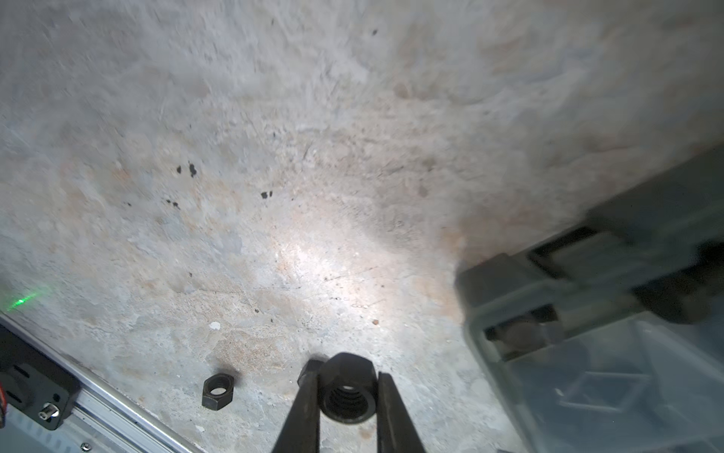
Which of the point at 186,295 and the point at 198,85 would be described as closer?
the point at 198,85

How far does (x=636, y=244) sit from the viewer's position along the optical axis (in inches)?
3.70

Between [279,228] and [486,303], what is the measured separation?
0.12 meters

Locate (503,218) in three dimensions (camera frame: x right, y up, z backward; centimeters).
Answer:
(8.1, 1.2, -13.4)

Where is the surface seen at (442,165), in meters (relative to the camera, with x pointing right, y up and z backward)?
(0.048, 0.037, -0.131)

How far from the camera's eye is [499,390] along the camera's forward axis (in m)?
0.17

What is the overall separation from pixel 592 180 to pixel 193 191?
21.7 cm

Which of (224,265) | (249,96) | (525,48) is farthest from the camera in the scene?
(224,265)

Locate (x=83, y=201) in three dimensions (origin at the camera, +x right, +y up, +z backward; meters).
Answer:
(-0.181, 0.027, -0.173)

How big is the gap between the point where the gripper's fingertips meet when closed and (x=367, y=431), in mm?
135

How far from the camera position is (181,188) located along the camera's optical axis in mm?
159

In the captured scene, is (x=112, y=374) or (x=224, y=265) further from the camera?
(x=112, y=374)

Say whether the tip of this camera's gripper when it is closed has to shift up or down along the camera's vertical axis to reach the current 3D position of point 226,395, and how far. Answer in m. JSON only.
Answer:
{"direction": "down", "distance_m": 0.054}

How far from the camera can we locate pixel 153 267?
0.18 meters

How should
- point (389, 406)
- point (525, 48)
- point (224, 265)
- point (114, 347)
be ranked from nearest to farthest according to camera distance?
point (389, 406), point (525, 48), point (224, 265), point (114, 347)

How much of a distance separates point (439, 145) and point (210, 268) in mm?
160

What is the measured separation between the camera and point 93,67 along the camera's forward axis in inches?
5.65

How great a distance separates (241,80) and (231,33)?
0.02 m

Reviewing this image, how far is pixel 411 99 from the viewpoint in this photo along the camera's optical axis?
12.4 cm

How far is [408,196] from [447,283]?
2.10 inches

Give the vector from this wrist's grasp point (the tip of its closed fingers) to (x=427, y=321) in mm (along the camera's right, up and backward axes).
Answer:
(50, 5, -65)

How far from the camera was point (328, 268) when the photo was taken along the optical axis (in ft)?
0.52

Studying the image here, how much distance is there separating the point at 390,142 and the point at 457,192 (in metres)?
0.04

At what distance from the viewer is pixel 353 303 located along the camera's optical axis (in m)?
0.16

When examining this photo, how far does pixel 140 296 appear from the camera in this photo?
0.19 meters

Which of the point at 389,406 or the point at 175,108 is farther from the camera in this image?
the point at 175,108

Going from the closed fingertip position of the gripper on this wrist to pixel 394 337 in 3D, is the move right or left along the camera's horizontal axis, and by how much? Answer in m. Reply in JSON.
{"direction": "right", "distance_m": 0.030}
